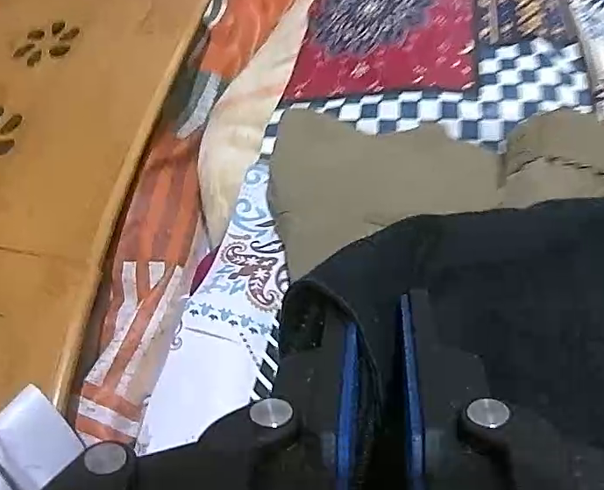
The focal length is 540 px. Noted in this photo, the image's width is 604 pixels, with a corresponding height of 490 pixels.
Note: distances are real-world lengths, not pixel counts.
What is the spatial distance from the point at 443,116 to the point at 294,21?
23.0 cm

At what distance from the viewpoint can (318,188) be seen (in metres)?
0.280

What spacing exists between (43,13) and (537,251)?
1.930ft

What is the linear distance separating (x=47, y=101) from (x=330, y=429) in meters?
0.473

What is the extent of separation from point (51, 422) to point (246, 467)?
0.281 meters

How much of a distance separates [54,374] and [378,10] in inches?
15.39

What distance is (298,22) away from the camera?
1.653ft

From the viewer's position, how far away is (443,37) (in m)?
0.401

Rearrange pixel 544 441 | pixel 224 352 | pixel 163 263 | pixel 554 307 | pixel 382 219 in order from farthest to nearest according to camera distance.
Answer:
pixel 163 263, pixel 382 219, pixel 224 352, pixel 554 307, pixel 544 441

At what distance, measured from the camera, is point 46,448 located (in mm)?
292

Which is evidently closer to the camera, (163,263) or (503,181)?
(503,181)

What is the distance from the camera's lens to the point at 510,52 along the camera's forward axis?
37.6cm

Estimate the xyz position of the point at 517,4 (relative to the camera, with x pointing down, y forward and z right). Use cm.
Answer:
(-19.9, 39.2, 17.8)

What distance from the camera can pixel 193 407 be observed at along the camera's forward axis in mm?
233

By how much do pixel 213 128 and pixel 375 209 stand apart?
0.217m

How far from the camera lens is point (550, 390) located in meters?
0.156

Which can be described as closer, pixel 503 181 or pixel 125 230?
pixel 503 181

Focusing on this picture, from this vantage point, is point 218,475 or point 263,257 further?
point 263,257

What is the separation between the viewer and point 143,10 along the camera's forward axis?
0.528 m

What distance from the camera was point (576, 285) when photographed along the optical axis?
16.8 cm

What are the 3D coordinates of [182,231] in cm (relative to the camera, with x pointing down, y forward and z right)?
(-0.9, 42.5, -9.5)

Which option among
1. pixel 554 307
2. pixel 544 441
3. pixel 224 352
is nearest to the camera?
pixel 544 441

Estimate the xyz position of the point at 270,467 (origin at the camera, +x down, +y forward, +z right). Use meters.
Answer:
(0.033, 0.076, -0.006)
